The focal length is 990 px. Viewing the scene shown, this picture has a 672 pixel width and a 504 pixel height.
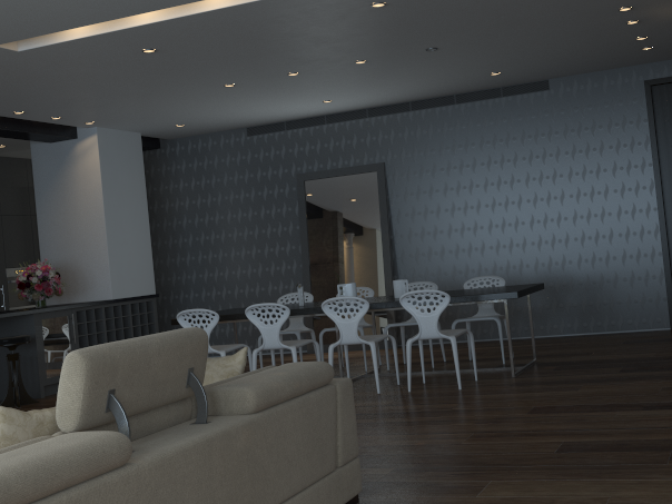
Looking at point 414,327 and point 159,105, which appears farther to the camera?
point 414,327

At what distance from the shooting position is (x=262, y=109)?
38.1 feet

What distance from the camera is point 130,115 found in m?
11.1

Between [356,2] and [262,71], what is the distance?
2.37m

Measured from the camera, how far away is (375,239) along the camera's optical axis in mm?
12231

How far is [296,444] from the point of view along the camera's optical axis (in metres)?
4.06

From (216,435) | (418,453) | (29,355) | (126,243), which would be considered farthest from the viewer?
(126,243)

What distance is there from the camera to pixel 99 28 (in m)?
7.35

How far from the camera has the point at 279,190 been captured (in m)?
12.8

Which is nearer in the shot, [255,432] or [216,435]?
[216,435]

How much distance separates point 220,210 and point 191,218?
1.49 feet

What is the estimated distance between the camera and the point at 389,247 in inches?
478

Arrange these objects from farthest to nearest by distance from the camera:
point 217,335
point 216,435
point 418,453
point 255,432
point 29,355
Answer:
point 217,335 → point 29,355 → point 418,453 → point 255,432 → point 216,435

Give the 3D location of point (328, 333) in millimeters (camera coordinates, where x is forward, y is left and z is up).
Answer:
(12403, 90, -1017)

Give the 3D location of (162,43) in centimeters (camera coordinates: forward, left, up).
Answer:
(785, 138, 166)

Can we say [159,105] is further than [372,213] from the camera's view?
No

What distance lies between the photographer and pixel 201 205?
13269 mm

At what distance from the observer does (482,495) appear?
4566 mm

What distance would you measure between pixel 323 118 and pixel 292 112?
0.58 m

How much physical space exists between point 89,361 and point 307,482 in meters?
1.35

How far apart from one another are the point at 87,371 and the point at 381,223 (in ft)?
30.2

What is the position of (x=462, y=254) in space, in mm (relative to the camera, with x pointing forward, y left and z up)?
(11919, -1527, -26)

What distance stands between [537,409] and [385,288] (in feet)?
18.1
